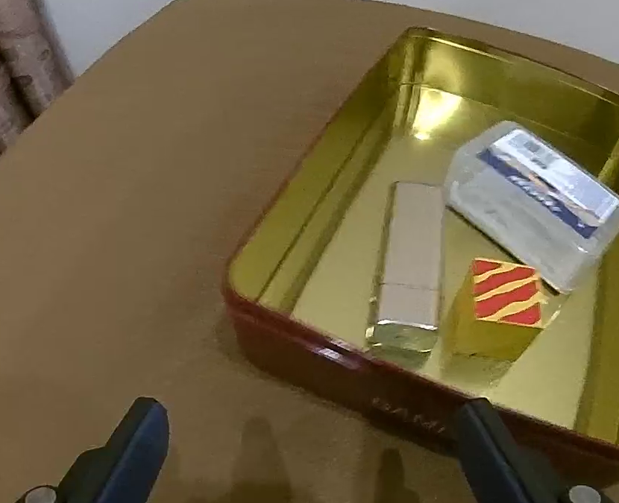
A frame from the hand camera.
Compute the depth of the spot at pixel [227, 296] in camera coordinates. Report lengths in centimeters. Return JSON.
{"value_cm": 16.5}
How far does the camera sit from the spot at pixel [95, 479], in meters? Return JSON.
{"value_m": 0.072}
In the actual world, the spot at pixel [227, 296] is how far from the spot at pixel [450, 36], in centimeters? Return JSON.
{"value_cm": 22.0}
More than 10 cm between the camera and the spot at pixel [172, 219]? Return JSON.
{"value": true}
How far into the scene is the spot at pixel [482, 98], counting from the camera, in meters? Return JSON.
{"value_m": 0.273}
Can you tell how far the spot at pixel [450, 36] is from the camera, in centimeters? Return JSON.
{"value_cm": 26.5}
